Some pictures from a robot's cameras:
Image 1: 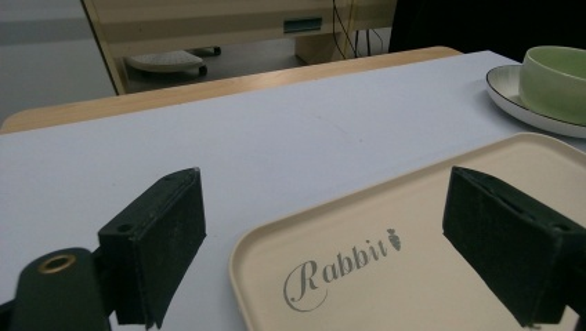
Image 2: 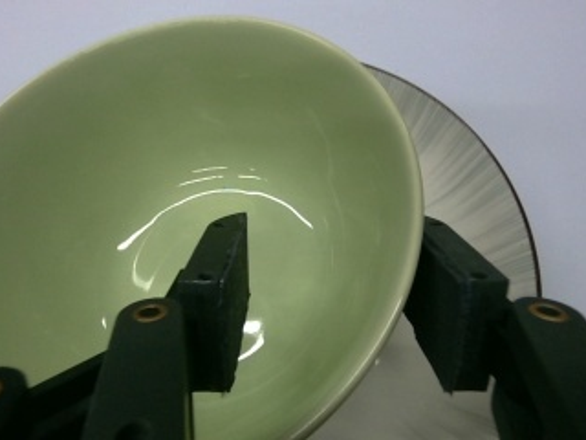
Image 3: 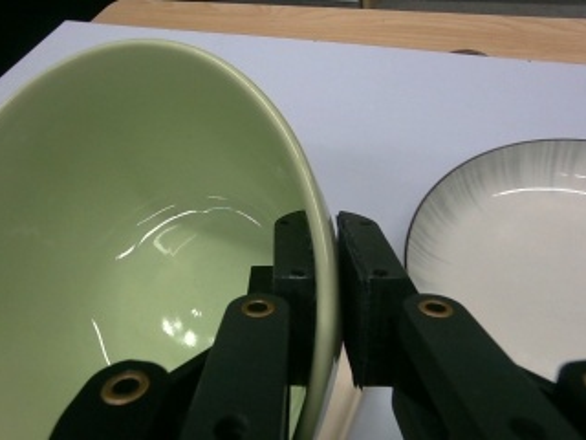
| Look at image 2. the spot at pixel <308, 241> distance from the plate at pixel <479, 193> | 61 mm |
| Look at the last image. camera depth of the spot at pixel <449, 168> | 287 mm |
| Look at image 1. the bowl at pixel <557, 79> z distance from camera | 331 mm |
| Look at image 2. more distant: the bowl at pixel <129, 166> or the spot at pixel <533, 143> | the spot at pixel <533, 143> |
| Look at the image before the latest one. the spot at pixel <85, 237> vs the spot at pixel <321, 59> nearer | the spot at pixel <321, 59> |
